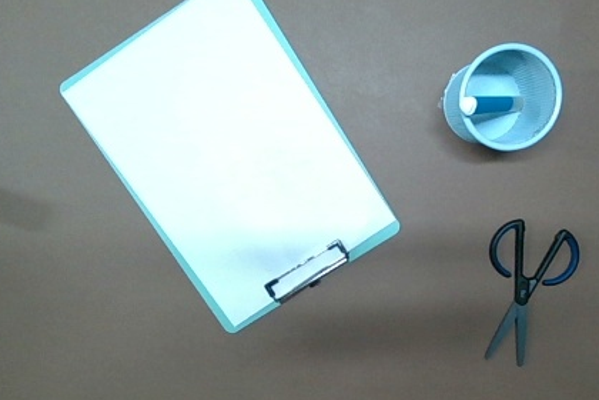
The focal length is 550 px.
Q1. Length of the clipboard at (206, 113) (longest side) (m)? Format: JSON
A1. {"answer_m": 0.309}

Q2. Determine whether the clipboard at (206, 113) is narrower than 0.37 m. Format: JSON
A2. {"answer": true}

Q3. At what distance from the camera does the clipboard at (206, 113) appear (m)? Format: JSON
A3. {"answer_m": 0.562}

